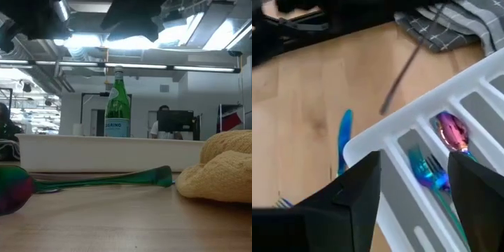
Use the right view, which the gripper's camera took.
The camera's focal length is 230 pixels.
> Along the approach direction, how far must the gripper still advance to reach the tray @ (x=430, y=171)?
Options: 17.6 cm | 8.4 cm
17.6 cm
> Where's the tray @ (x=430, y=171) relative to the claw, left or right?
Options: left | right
right
